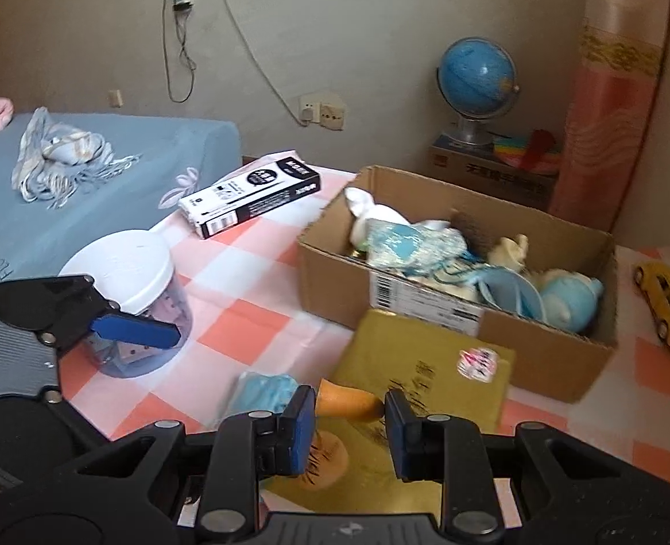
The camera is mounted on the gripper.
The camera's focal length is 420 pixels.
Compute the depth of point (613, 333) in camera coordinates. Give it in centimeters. ~22.6 centimeters
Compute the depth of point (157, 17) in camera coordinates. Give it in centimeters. ~136.5 centimeters
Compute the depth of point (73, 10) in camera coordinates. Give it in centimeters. ~148.9 centimeters
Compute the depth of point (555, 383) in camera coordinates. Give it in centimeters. ~25.2 centimeters
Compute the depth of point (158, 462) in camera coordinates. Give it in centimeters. ~7.0 centimeters
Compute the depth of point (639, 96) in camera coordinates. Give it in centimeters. ~58.1 centimeters
